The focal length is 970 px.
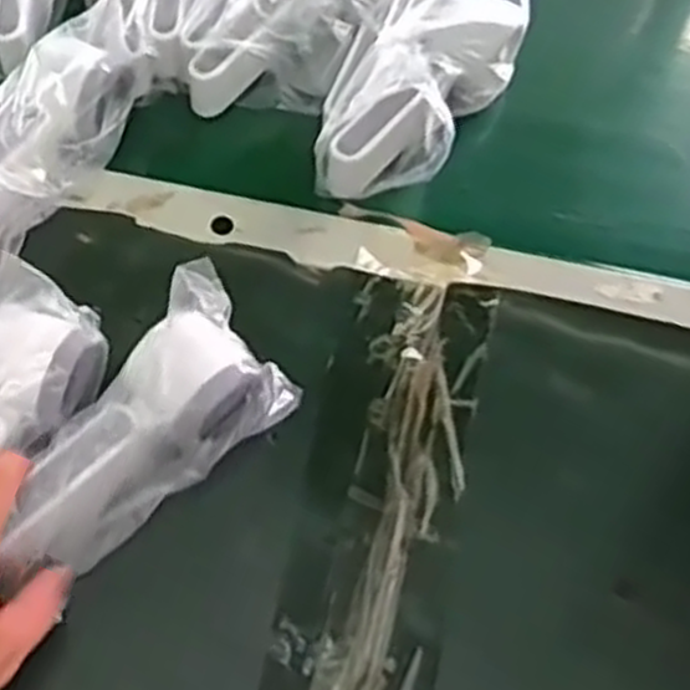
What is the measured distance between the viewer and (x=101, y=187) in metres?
0.586

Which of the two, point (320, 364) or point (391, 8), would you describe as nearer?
point (320, 364)

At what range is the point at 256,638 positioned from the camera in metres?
0.464

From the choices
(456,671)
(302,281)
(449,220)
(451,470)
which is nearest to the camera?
(456,671)

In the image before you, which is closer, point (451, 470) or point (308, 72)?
point (451, 470)

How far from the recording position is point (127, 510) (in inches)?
18.46

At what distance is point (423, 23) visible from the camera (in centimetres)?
61.6

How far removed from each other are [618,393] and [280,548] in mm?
194

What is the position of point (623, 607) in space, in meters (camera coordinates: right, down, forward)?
(0.128, 0.124, 0.491)

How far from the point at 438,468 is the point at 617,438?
0.092m

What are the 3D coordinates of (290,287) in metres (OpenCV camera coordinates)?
(-0.034, -0.034, 0.565)

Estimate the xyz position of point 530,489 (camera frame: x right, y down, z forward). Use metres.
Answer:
(0.089, 0.072, 0.507)

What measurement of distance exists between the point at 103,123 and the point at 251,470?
0.242 m

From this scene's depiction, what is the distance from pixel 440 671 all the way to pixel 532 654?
1.67 inches

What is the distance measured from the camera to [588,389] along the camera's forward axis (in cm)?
53.6

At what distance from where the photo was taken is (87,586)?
0.460 m

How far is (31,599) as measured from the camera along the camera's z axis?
0.429 m

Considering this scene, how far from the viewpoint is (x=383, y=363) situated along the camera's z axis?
0.545 m

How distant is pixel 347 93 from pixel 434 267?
0.374 feet

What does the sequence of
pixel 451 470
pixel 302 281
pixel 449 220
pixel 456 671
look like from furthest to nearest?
pixel 449 220 > pixel 302 281 > pixel 451 470 > pixel 456 671

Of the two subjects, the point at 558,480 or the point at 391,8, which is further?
the point at 391,8

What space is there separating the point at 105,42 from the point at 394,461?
12.22 inches

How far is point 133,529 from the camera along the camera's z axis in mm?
474
